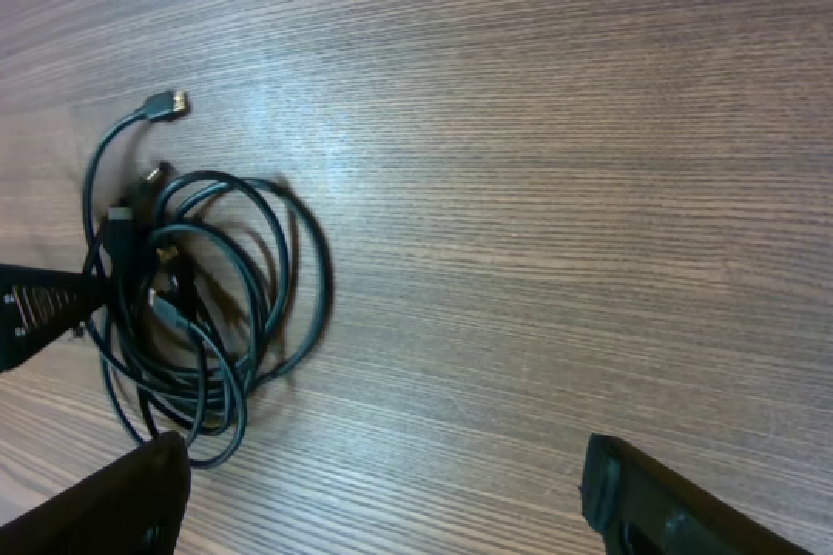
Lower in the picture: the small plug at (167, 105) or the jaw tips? the jaw tips
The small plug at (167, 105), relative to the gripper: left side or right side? left
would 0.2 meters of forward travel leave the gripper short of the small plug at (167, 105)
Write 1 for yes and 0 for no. 1
